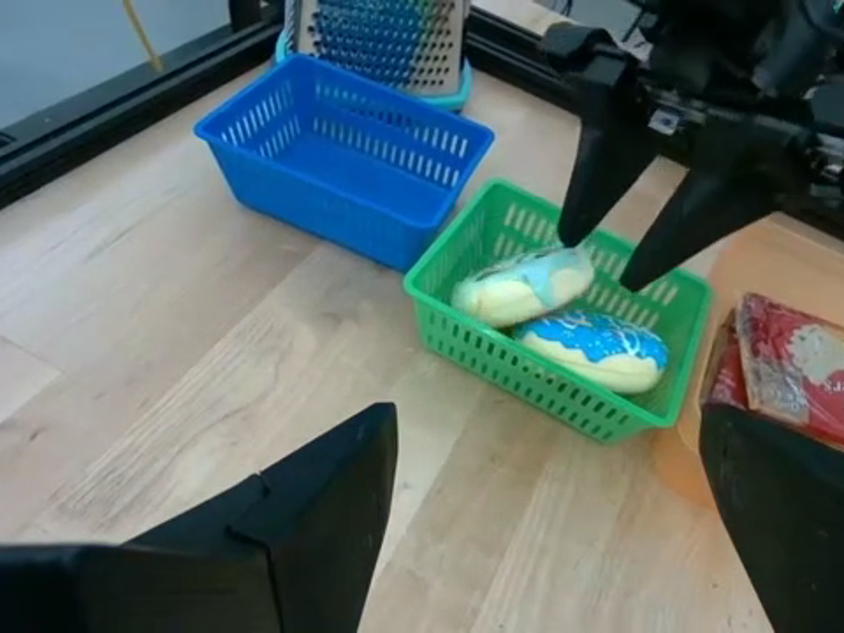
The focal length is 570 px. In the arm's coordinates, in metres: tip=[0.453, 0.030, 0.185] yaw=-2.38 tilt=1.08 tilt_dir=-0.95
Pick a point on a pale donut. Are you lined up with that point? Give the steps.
Pale donut: at (523, 287)
Where the gripper would land if it went straight down: below the picture
Error right in the picture ≈ 0.032 m
Error up in the picture ≈ 0.148 m
Picture right, in the arm's axes = (cos(yaw), sin(yaw)) = (cos(-2.38), sin(-2.38)) = (-0.724, -0.690)
Picture up, in the arm's axes = (-sin(yaw), cos(yaw)) = (0.690, -0.724)
Move = error right · picture right + error up · picture up = 0.032 · (-0.724, -0.690) + 0.148 · (0.690, -0.724) = (0.079, -0.129) m
Target = tip + move = (0.453, 0.030) + (0.079, -0.129) = (0.532, -0.099) m
Length of the move = √(0.079² + (-0.129)²) = 0.151 m
Lined up (within 0.02 m)? 0.151 ≥ 0.02, so no
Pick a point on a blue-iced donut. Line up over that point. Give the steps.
Blue-iced donut: at (591, 349)
Where the gripper would land if it went straight down: below the picture
Error right in the picture ≈ 0.067 m
Error up in the picture ≈ 0.118 m
Picture right, in the arm's axes = (cos(yaw), sin(yaw)) = (cos(-2.38), sin(-2.38)) = (-0.724, -0.690)
Picture up, in the arm's axes = (-sin(yaw), cos(yaw)) = (0.690, -0.724)
Move = error right · picture right + error up · picture up = 0.067 · (-0.724, -0.690) + 0.118 · (0.690, -0.724) = (0.033, -0.132) m
Target = tip + move = (0.453, 0.030) + (0.033, -0.132) = (0.486, -0.102) m
Length of the move = √(0.033² + (-0.132)²) = 0.136 m
Lined up to begin with (within 0.02 m)? 0.136 ≥ 0.02, so no
